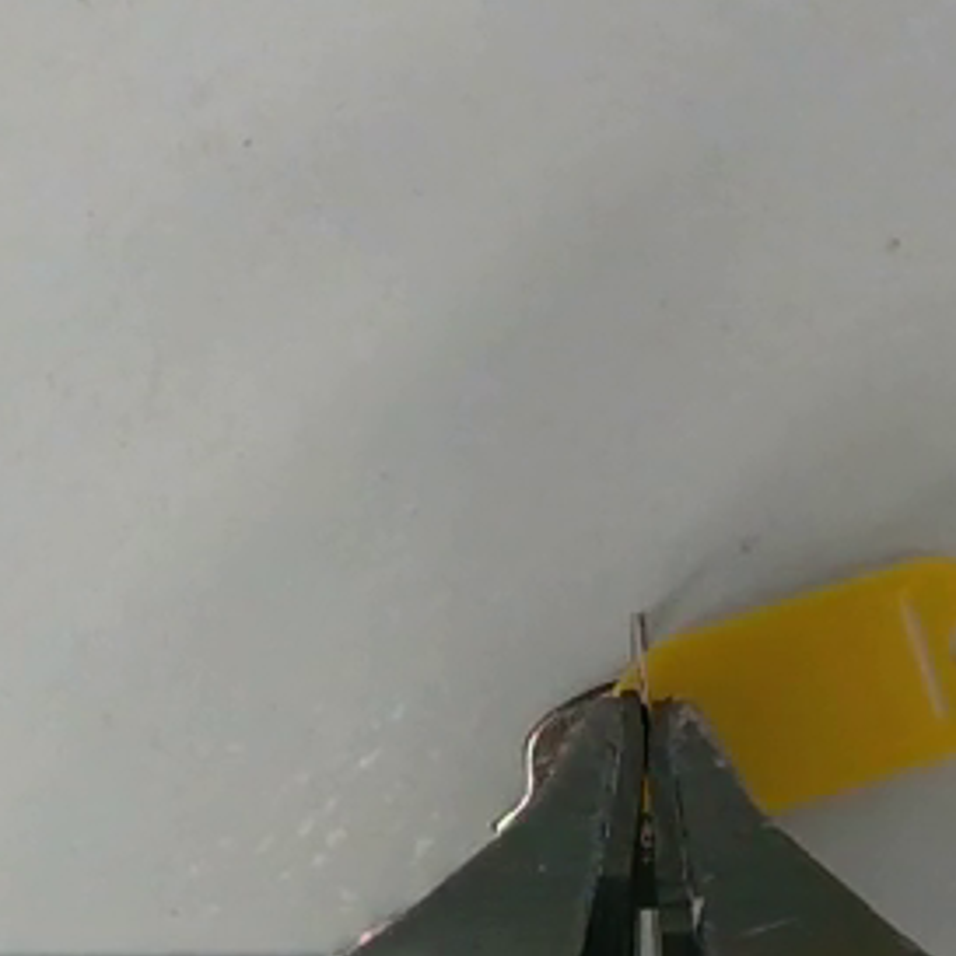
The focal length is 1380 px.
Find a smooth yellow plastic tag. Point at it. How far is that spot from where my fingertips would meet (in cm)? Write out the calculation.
Where the fingertips would meet: at (645, 734), depth ≈ 14.9 cm
Smooth yellow plastic tag: at (845, 670), depth ≈ 15.6 cm
Forward = object depth − fingertip depth = 15.6 − 14.9 = 0.7 cm
Right of the fingertips ≈ 2.3 cm
Down from the fingertips ≈ -0.6 cm
Total distance = √(forward² + right² + down²) = √(0.7² + 2.3² + (-0.6)²) = 2.5 cm
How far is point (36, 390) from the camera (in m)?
0.16
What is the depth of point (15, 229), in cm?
16.4
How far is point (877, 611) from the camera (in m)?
0.16
